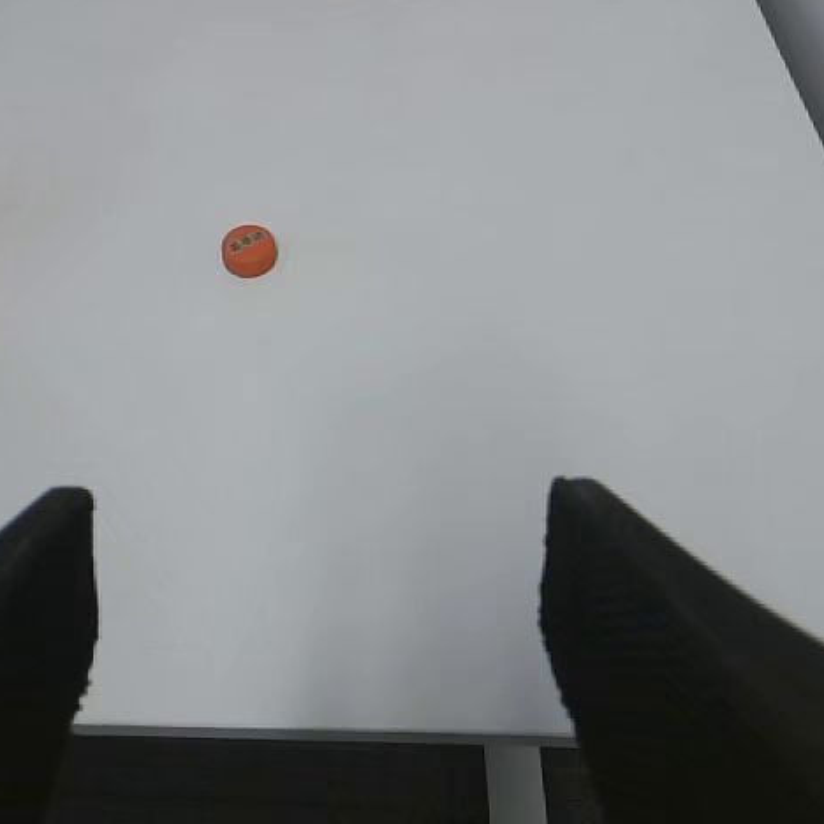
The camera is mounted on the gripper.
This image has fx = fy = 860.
**Question:** Relative to where the hand is now, is the cap at (x=249, y=250) left or right?
**Answer:** left

**Question:** How far must the jaws travel forward to reach the level of the cap at (x=249, y=250)? Roughly is fine. Don't use digits.
**Answer:** thirty-four centimetres

